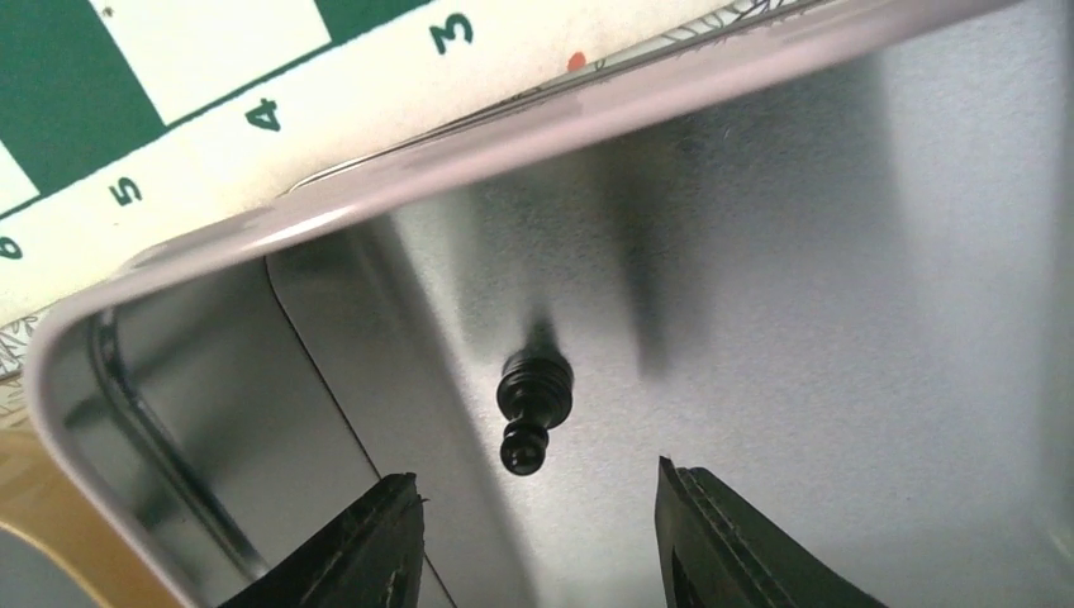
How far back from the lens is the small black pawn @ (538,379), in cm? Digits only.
11.1
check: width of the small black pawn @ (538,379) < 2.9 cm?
Yes.
